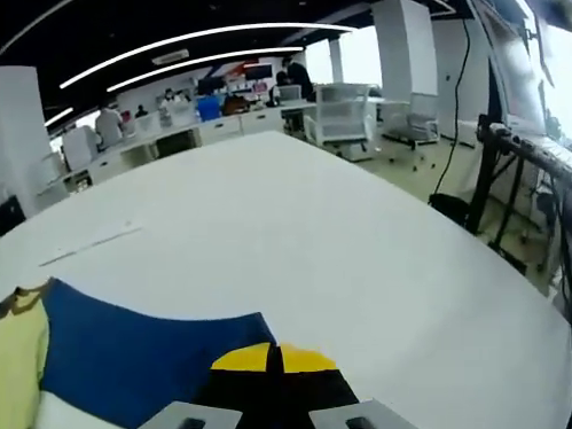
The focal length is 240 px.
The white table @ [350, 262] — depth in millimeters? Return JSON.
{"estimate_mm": 242}

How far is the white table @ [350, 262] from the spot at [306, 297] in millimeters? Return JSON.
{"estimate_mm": 64}

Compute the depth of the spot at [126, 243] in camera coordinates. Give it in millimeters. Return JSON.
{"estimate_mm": 337}

